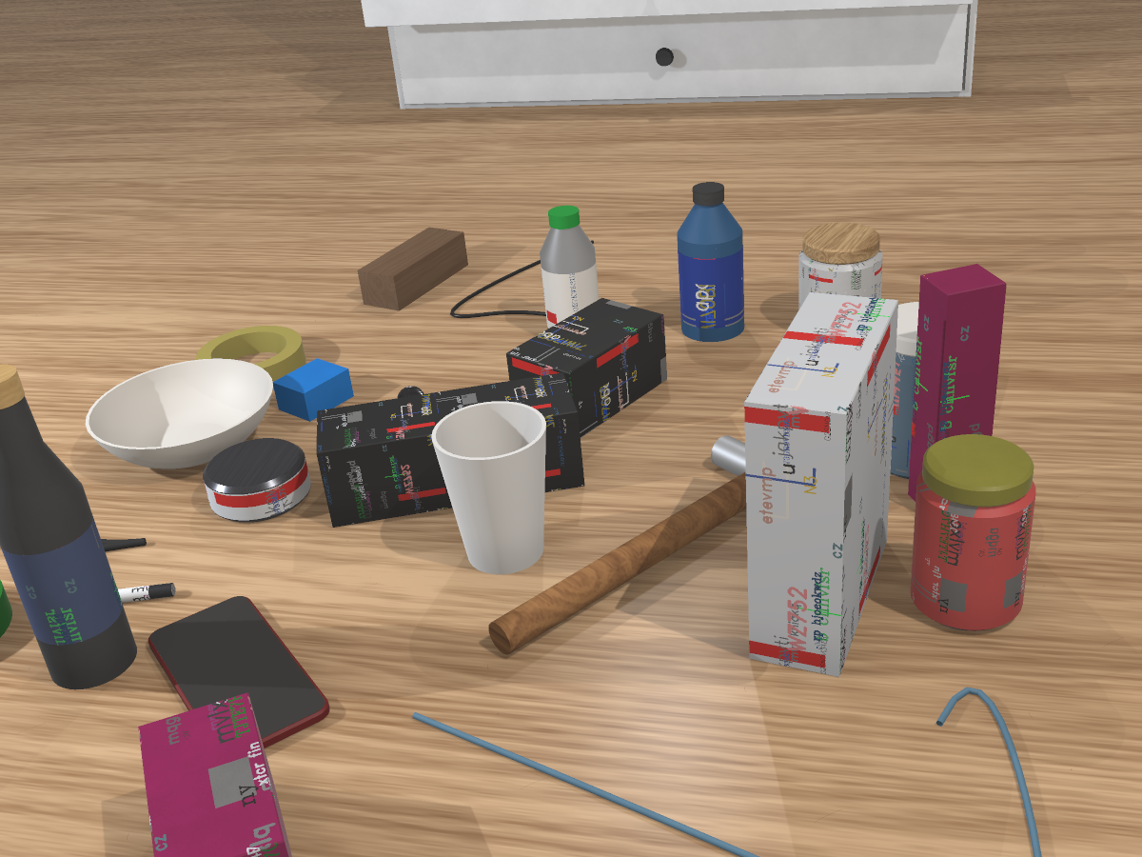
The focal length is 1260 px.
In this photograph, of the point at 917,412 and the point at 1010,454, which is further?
the point at 917,412

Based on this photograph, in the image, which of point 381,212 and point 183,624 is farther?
point 381,212

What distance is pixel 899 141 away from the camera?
171.9 centimetres

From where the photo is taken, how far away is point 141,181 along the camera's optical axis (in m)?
1.860

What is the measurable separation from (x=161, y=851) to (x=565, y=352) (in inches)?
22.74

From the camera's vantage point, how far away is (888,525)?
37.66 inches

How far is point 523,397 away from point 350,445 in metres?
0.146

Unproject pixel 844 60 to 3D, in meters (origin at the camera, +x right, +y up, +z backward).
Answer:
(0.406, 0.546, -1.868)

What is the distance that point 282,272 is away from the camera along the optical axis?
1.502 m

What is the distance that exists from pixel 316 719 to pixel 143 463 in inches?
14.59

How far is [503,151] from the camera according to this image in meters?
1.831

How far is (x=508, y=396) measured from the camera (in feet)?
3.396

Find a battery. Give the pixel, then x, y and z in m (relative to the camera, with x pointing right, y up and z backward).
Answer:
[147,592], at (-0.320, -0.124, -0.950)

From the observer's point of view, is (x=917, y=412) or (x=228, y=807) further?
(x=917, y=412)

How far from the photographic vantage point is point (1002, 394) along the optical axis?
43.68 inches

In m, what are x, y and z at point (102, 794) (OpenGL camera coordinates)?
(-0.292, -0.228, -0.784)

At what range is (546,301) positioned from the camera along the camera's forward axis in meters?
1.254

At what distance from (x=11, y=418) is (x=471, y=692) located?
0.340 meters
